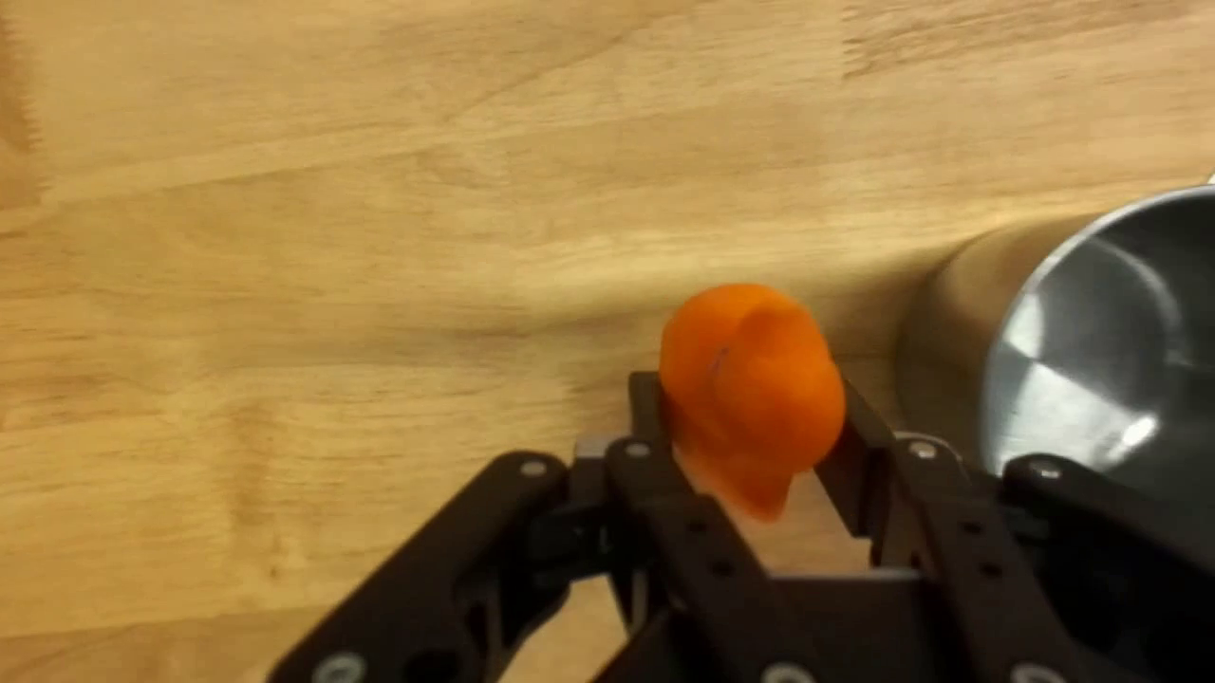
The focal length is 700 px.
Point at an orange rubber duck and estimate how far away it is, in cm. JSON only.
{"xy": [748, 373], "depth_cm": 13.7}
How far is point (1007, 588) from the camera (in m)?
0.084
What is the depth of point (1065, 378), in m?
0.222
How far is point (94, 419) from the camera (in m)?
0.247
